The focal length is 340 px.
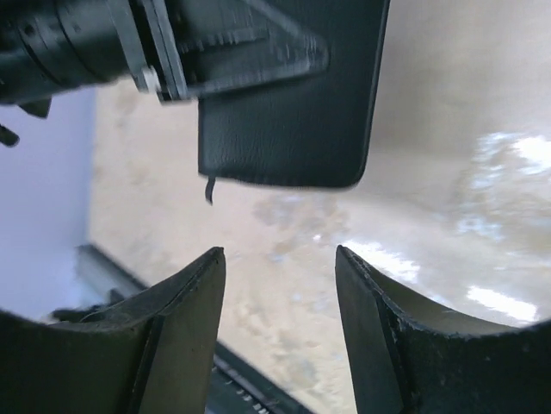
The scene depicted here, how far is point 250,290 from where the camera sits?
404mm

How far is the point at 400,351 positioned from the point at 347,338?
0.185 feet

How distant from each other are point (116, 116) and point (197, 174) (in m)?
0.285

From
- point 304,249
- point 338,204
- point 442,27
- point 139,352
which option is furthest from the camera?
point 304,249

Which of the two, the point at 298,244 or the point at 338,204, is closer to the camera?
the point at 338,204

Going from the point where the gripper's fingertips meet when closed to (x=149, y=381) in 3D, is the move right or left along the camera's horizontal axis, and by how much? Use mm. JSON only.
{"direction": "left", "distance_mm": 24}

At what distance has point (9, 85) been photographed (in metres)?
0.192

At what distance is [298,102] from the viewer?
0.190 metres

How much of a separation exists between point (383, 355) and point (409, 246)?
0.215 metres

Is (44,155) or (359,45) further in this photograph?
(44,155)

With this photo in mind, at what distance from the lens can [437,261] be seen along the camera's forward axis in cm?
26.2

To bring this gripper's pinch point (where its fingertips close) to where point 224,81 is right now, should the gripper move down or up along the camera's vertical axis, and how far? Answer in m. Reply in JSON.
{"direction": "up", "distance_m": 0.087}

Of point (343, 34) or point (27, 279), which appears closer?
point (343, 34)

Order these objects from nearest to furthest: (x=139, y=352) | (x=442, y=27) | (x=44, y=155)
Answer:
1. (x=139, y=352)
2. (x=442, y=27)
3. (x=44, y=155)

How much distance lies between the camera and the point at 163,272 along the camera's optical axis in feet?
1.763

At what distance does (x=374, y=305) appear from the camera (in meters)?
0.084

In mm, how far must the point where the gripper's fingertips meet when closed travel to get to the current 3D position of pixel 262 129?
81

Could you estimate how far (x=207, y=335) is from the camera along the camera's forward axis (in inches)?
4.44

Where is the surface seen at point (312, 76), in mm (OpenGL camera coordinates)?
(17, 75, -186)

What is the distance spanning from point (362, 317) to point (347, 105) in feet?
0.424

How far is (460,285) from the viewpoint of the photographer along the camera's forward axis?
0.827ft

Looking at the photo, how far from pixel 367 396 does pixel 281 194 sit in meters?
0.283

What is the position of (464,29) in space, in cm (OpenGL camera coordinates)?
(13.3, 13.3, -24.4)

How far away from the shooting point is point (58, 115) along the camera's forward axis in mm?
671

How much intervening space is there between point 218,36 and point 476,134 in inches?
7.42

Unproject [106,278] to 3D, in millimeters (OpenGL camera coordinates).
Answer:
(-354, -132, -675)

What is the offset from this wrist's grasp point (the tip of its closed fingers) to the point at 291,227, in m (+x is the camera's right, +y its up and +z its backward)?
(0.011, 0.002, -0.210)
